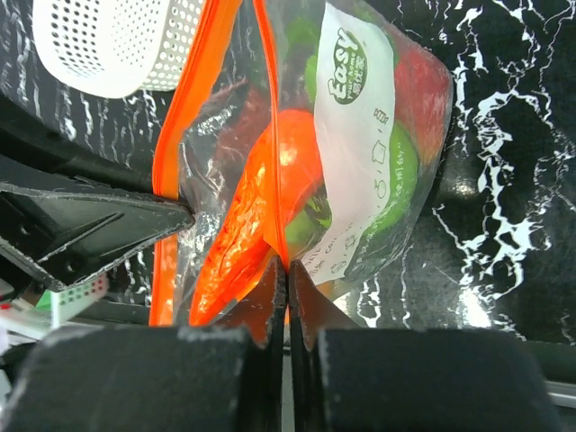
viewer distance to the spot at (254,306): 0.09m
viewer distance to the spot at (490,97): 0.30m
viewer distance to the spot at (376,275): 0.36m
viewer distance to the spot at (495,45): 0.29m
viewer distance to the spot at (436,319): 0.34m
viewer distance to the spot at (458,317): 0.33m
